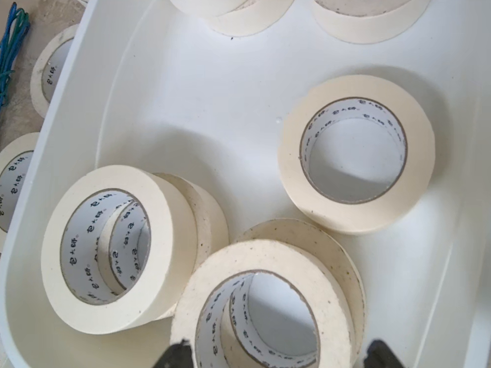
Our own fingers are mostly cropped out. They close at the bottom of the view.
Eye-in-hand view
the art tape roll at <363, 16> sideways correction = Right 7.2 cm
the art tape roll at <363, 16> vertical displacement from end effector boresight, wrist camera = Up 7.2 cm
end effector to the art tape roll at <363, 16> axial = 24.0 cm
